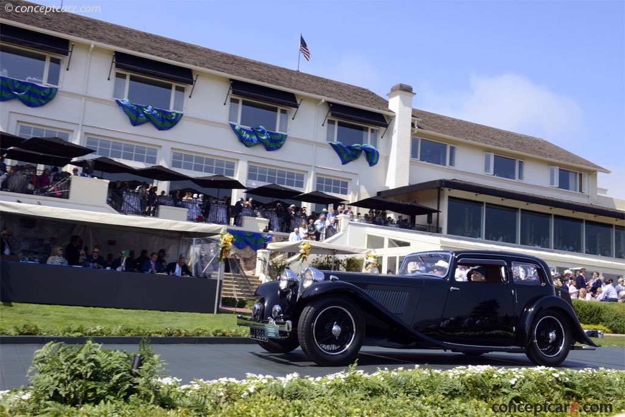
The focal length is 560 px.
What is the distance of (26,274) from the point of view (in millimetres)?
13773

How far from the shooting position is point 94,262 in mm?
16391

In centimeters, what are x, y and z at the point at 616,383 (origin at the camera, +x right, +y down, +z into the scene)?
(354, 204, 649)

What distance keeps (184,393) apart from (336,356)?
3232 mm

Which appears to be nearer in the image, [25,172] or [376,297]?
[376,297]

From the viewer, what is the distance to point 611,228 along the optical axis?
37000mm

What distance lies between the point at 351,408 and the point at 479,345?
441cm

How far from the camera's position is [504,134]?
3962 centimetres

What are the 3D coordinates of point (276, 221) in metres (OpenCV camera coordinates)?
(-1.69, 0.63, 26.25)

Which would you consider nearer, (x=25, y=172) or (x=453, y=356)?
(x=453, y=356)

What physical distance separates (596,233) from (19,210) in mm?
33965

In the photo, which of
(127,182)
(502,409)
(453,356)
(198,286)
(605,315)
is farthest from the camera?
(127,182)

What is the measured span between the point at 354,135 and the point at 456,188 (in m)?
6.63

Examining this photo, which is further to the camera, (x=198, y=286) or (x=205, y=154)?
(x=205, y=154)

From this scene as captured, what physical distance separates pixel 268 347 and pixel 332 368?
5.75ft

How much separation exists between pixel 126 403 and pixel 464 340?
5.70 metres

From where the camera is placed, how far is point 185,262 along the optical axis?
60.7 ft

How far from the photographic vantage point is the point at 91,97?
2586 centimetres

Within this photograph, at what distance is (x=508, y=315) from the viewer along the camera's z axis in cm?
880

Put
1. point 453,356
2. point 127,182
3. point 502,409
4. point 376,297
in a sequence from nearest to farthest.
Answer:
point 502,409, point 376,297, point 453,356, point 127,182

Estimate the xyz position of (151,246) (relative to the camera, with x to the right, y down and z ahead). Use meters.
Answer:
(-5.70, 1.34, 19.70)

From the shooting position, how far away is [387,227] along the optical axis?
91.2ft

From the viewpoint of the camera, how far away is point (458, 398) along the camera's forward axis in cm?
567
